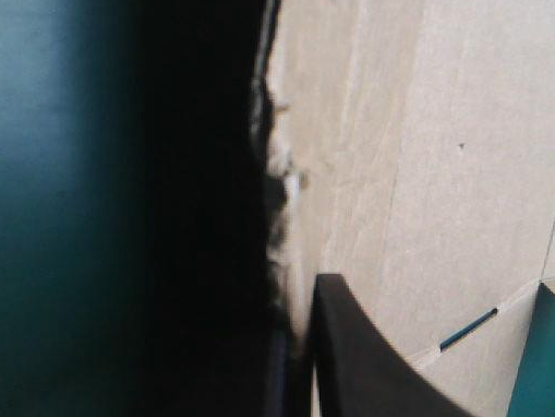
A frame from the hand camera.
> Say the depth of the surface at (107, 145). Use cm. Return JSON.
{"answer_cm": 9.7}
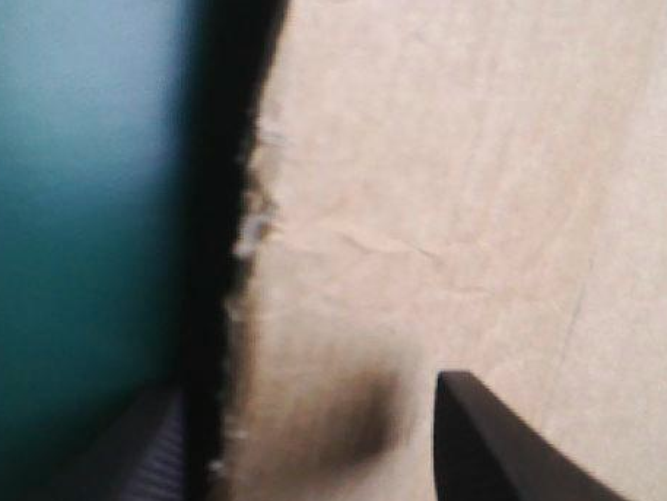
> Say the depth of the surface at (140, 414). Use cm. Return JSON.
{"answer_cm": 10.2}
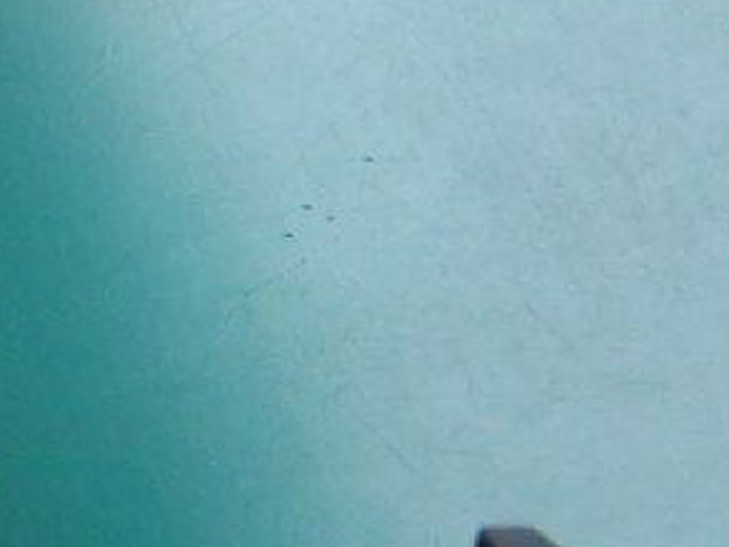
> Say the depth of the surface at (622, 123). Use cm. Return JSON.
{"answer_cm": 45.3}
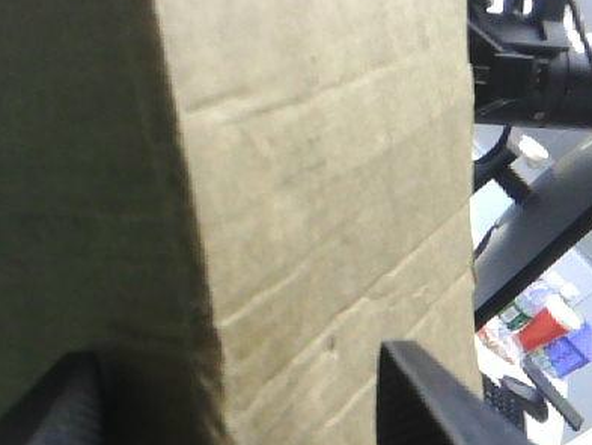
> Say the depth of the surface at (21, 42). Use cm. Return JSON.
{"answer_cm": 10.3}
